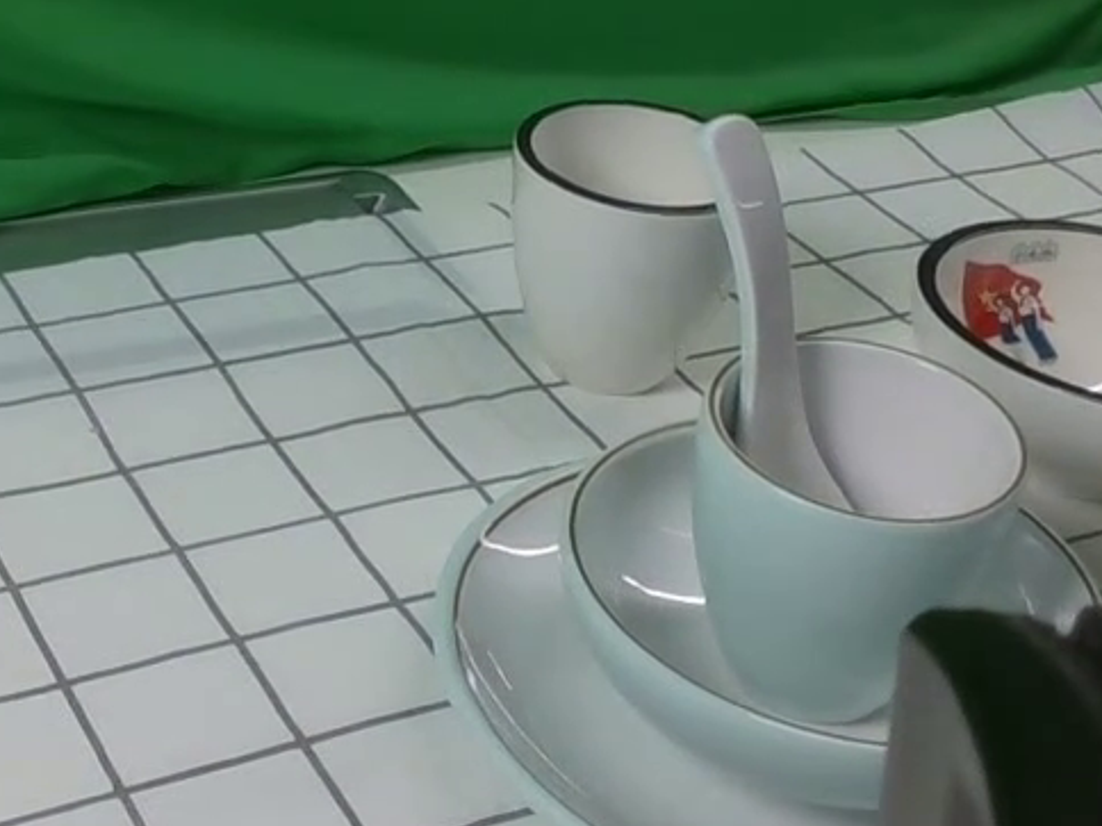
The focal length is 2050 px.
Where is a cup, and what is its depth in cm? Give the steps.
Pixel: (820, 574)
Opposite edges: (695, 531), (1009, 531)
Apparent span = 1009 - 695 = 314 px
Physical span: about 7.0 cm
Depth = focal length * physical span / apparent span = 2050 * 7.0 / 314 = 45.7 cm
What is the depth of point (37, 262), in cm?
69.0
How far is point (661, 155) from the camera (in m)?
0.649
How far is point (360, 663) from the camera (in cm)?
52.7
